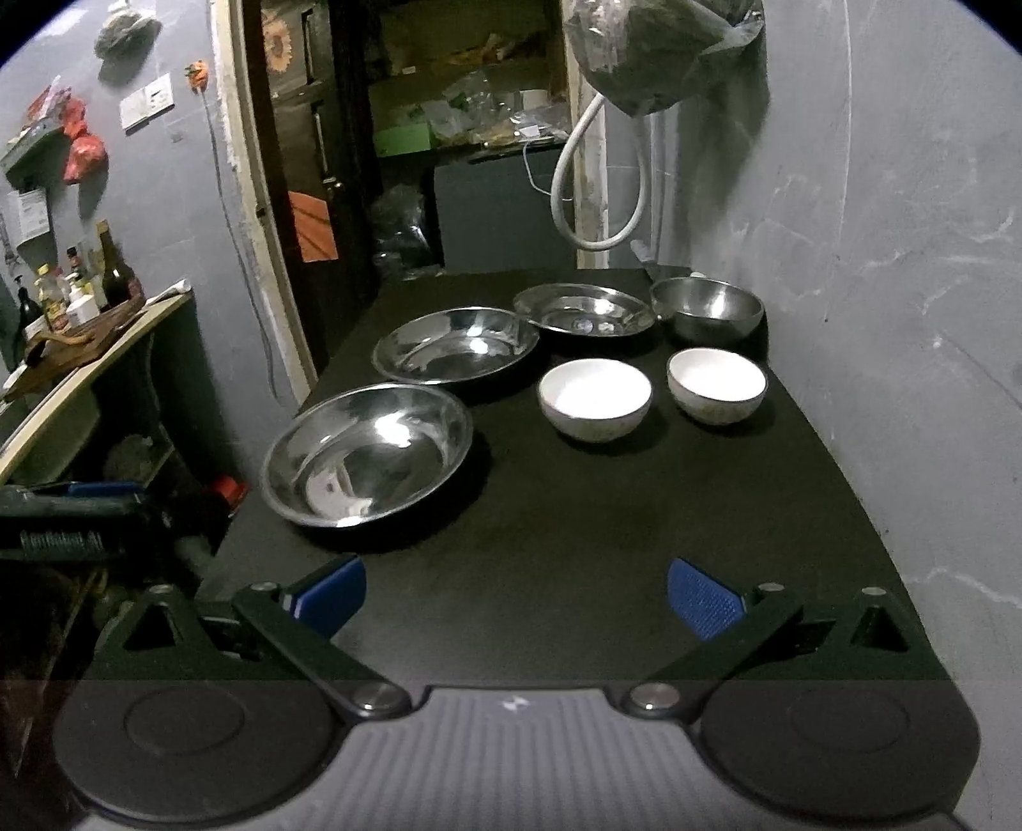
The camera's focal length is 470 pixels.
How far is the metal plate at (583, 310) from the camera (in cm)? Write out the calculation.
Actual size ~ 15.8 cm
Edges: (513, 301), (655, 318)
Apparent size = sqrt((655 - 513)**2 + (318 - 301)**2) = 143 px
Distance = focal length * actual size / apparent size = 470 * 15.8 / 143 = 51.9 cm
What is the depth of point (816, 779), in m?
0.033
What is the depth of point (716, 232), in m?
0.538
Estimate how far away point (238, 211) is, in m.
0.816
